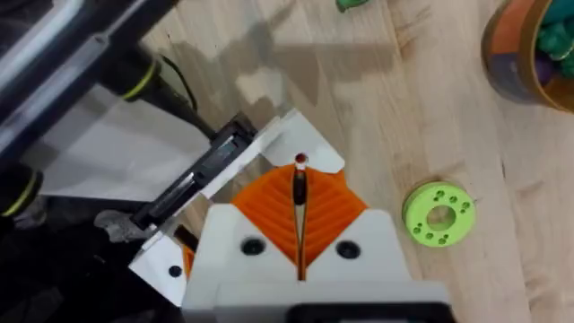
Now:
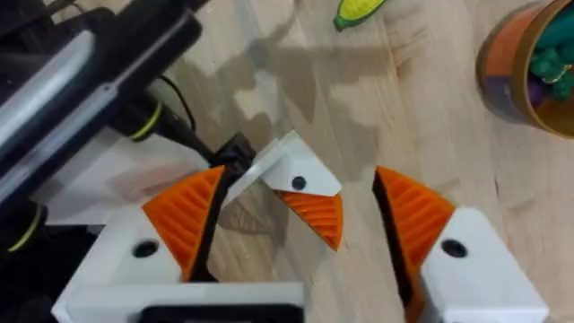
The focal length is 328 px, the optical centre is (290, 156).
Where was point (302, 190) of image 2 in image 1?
[305, 165]
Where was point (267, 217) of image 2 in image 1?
hidden
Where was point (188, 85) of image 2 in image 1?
[190, 70]
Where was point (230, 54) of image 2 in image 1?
[231, 38]
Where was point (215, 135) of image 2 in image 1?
[218, 118]
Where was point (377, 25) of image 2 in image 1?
[380, 5]
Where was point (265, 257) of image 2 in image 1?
hidden
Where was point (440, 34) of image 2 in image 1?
[445, 13]
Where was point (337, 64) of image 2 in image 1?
[340, 46]
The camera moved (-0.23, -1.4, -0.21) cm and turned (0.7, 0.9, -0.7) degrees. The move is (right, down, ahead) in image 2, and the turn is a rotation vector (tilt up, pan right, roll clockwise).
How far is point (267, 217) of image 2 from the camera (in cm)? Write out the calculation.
In image 1: hidden, so can't triangulate
Estimated depth ≈ 43.1 cm
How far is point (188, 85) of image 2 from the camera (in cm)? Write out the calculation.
In image 1: (190, 70)
Lens distortion: small
With the camera's turn undone = (190, 70) rotated by (-0.7, -0.9, 0.7) degrees = (186, 73)
Parallax in y = 73 - 85 = -12 px
Pixels from centre = 73 - 156 = -83 px
Depth = (focal length · move down - pixels from centre · move ahead) / parallax = (328 · (-1.4) - (-83) · (-0.21)) / (-12) = (-459.2 - 17.43) / (-12) = -476.63 / (-12) = 39.7 cm
